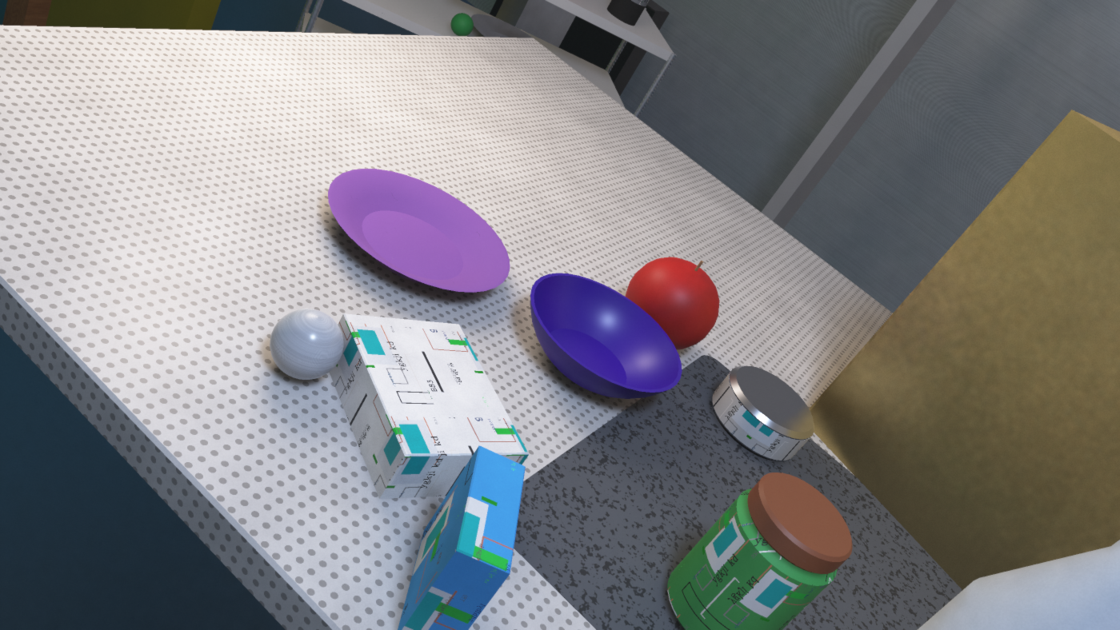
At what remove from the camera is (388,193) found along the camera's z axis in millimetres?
772

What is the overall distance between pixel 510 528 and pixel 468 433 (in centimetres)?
10.5

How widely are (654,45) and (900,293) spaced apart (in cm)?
208.4

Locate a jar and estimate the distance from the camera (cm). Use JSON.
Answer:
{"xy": [761, 559], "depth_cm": 51.7}

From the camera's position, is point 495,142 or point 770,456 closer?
point 770,456

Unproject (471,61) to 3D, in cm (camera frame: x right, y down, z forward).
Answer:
(-11.1, -31.8, 116.3)

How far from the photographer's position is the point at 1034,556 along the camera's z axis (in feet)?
2.376

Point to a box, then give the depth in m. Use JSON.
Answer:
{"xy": [466, 546], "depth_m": 0.424}

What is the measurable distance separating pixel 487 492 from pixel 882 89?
2162 mm

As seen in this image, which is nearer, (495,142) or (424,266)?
(424,266)

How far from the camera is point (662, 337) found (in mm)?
765

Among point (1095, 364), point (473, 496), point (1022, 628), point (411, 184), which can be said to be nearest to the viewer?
point (1022, 628)

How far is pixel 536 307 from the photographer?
72.5cm

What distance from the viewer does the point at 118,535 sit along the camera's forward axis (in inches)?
50.46

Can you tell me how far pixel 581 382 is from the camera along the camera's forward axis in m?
0.685

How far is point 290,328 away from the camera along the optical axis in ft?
1.770

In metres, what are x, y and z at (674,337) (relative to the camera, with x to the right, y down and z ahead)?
(0.097, 0.019, 0.788)

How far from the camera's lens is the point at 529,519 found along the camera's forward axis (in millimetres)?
569

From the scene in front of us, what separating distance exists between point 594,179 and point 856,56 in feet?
8.521
